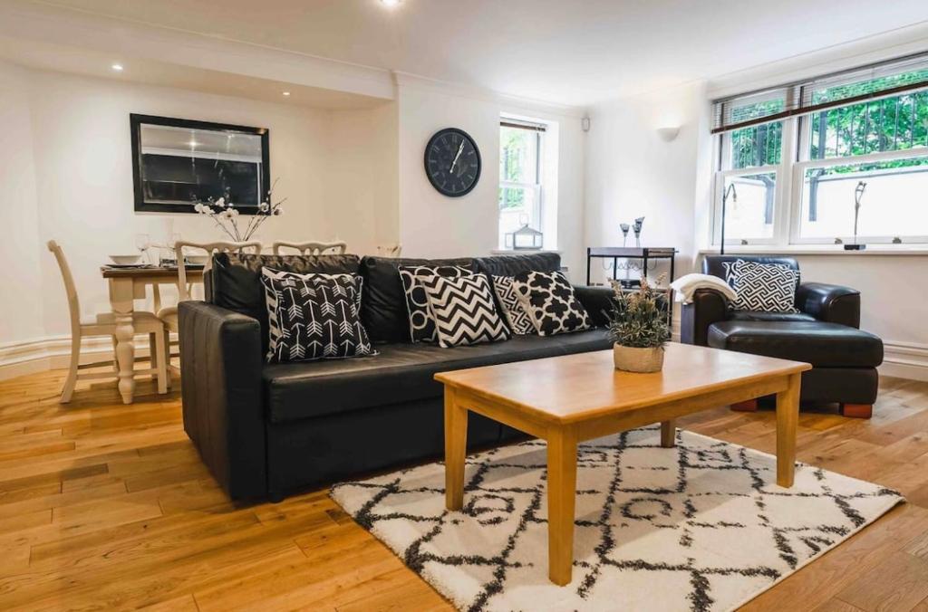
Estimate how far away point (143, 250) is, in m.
3.90
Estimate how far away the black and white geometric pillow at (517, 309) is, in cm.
307.0
